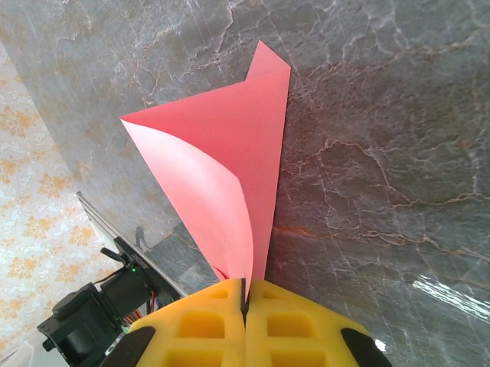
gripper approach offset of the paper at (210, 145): 0.05 meters.
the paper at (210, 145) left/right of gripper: Left.
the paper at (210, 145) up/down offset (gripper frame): 0.03 meters up.
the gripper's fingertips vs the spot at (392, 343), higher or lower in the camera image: Higher.
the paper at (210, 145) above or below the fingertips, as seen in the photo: Above.
